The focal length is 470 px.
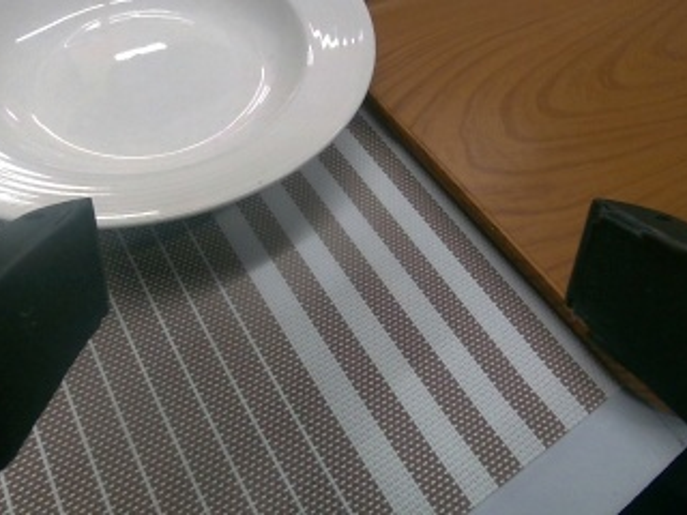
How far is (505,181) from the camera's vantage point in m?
0.220

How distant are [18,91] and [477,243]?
0.219 meters

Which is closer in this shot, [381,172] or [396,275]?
[396,275]

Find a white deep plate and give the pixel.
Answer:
(119,97)

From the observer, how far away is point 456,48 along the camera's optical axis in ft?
0.864

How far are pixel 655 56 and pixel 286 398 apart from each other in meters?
0.281

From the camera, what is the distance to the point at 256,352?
0.168m

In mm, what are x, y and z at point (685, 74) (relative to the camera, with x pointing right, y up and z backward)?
(190, 102, -273)

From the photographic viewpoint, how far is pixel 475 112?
240mm

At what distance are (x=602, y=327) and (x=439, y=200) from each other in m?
0.135

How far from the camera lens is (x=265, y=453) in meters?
0.152

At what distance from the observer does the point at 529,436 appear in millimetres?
169

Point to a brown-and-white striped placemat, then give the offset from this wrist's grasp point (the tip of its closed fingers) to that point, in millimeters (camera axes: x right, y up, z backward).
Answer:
(335, 355), offset (1, -41, -65)

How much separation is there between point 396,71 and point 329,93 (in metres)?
0.070

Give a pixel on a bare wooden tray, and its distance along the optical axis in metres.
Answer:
[585,110], 0.250 metres

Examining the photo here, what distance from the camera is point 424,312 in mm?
187

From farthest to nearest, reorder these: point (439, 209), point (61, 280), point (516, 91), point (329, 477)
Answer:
point (516, 91) → point (439, 209) → point (329, 477) → point (61, 280)

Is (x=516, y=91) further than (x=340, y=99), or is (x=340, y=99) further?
(x=516, y=91)

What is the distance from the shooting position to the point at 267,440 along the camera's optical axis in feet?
0.507

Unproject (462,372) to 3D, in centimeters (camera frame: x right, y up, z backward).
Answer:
(4.4, -4.3, -17.7)
